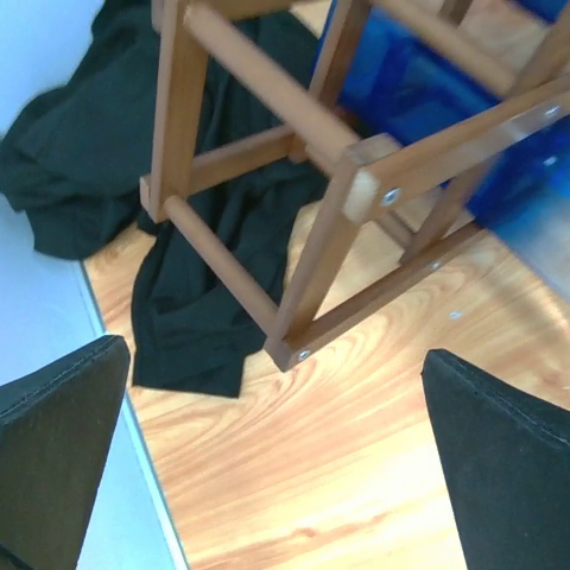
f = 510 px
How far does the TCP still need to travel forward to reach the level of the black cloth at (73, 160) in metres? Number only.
0.259
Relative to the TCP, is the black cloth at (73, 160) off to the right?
No
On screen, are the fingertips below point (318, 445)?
No
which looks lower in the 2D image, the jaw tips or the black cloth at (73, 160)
The jaw tips
